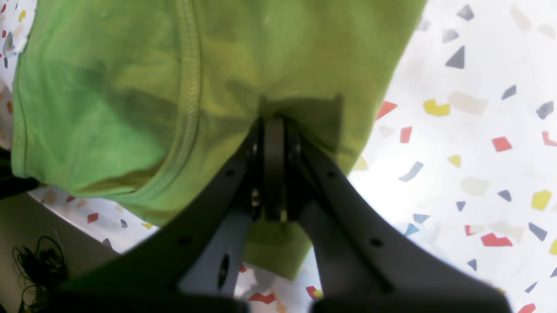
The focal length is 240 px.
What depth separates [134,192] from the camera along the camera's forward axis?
0.513ft

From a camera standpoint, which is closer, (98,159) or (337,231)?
(337,231)

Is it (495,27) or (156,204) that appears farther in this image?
(156,204)

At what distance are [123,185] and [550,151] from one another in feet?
0.796

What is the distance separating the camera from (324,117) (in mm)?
120

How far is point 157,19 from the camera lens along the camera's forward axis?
128 millimetres

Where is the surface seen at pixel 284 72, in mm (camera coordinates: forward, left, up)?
(115, -3, 40)

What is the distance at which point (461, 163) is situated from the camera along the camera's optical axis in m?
0.125

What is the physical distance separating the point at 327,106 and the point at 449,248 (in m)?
0.113

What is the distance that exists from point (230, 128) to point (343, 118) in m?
0.060

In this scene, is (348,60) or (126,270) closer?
(126,270)

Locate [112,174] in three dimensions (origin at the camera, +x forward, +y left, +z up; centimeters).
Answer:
(16.0, 11.2, -1.2)

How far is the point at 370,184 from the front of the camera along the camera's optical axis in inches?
5.55

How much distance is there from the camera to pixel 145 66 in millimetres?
135

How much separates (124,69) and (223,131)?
0.069 m

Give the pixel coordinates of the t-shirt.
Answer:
[131,87]

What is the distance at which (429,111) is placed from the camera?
0.122 m

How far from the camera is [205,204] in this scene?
7.0 cm
